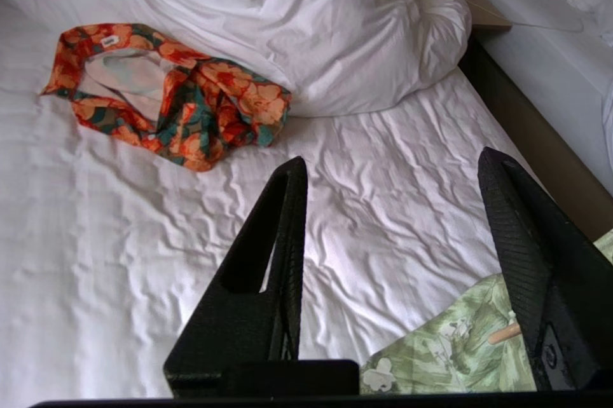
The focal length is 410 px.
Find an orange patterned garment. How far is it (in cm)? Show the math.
Pixel: (170, 98)
Opposite edges: (56, 51), (273, 140)
Size in pixels = sqrt((273 - 56)^2 + (140 - 51)^2) = 235 px
Real size ≈ 44.7 cm
Depth = focal length * real size / size in pixels = 410 * 44.7 / 235 = 78.0 cm
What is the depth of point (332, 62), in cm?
85.5
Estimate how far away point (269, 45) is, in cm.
80.9
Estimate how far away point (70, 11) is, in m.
0.82
